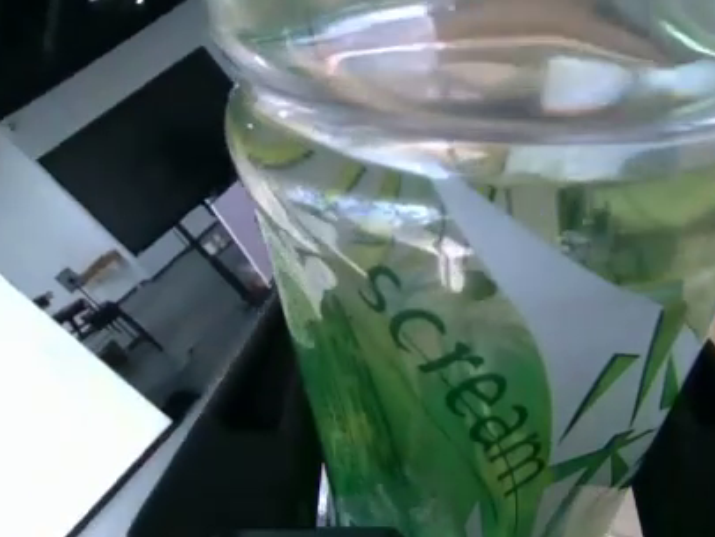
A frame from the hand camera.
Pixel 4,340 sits 3.2 m from the camera.
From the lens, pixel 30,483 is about 3.0 m away.
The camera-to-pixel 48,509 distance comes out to 3.0 m.
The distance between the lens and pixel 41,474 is 3.0 m.
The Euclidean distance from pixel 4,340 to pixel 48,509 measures 0.9 m.
